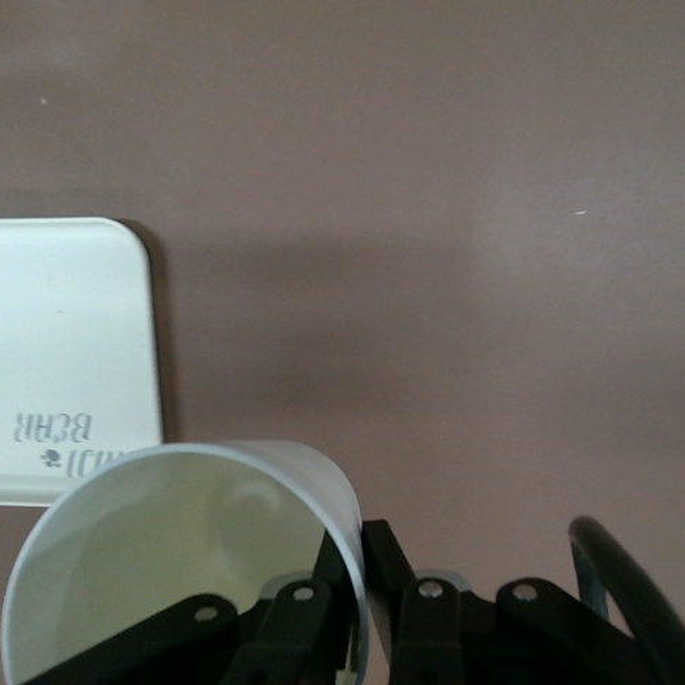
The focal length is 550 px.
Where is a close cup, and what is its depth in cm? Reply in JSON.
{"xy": [176, 521], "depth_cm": 18.7}
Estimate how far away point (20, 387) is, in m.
0.422
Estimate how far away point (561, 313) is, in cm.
38.2
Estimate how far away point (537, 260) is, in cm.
37.8
